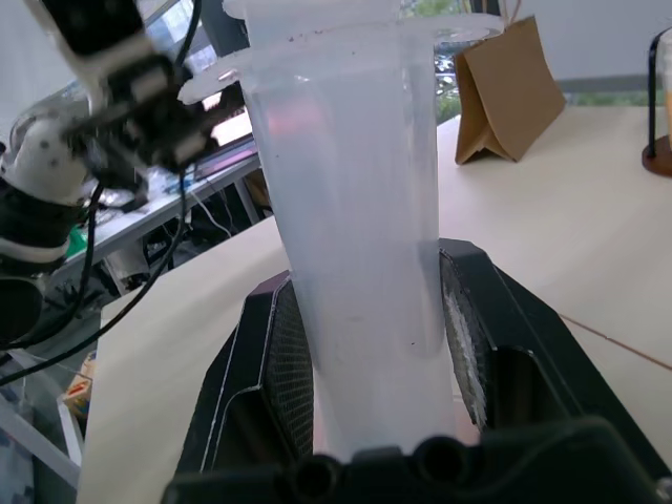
Query: Depth estimate for the surface at column 300, row 101, please. I need it in centimetres. Just the number.
Result: 7.3
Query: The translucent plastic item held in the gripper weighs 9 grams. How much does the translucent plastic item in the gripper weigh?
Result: It weighs 9 grams.
Query: The surface at column 591, row 333 is further than the surface at column 375, row 265 by how much? I need it in centimetres. Just the number.
Result: 20.8
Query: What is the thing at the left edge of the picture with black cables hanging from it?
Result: It looks like a white and black robot arm.
Query: What's the length of the vector from the point near column 357, row 231 to the surface at column 332, row 109? I need it in centimetres. Just the number.
Result: 2.3
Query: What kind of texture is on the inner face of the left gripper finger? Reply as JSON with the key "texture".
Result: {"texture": "fine grid"}
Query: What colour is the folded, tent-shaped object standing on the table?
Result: Brown
